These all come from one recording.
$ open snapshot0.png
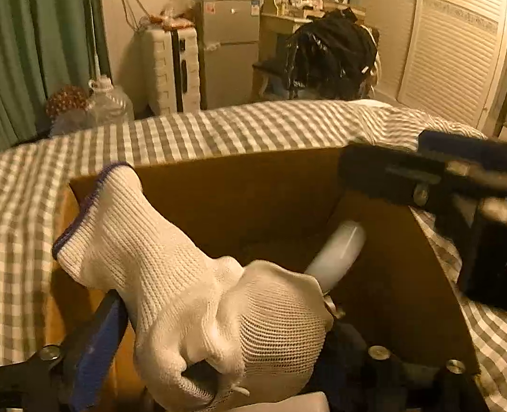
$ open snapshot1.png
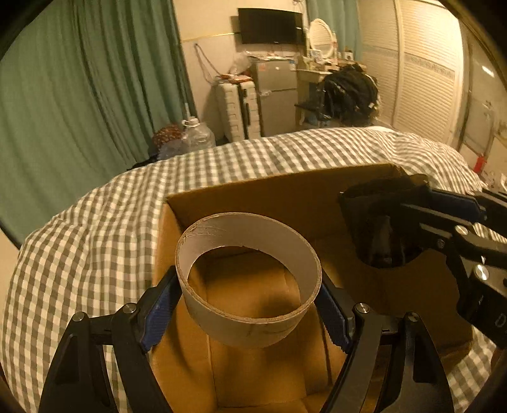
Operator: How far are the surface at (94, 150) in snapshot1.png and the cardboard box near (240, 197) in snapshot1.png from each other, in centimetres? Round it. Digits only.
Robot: 159
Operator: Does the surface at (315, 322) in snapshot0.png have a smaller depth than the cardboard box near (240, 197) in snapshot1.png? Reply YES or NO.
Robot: YES
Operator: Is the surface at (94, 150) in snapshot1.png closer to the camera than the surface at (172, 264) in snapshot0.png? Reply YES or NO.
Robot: NO
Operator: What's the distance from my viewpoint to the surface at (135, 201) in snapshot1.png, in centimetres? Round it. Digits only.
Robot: 27
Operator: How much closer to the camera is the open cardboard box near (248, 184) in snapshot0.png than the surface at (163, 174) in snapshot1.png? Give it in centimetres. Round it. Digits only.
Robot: 11
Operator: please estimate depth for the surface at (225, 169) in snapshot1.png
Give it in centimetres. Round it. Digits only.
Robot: 30
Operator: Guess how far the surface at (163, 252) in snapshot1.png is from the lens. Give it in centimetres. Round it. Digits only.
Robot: 12
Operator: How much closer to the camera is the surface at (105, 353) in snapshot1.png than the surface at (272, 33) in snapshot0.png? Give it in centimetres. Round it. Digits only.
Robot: 164
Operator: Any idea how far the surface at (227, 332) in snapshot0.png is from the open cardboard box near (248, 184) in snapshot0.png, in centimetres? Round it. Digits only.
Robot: 13
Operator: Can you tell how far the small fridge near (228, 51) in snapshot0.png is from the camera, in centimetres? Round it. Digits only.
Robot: 161
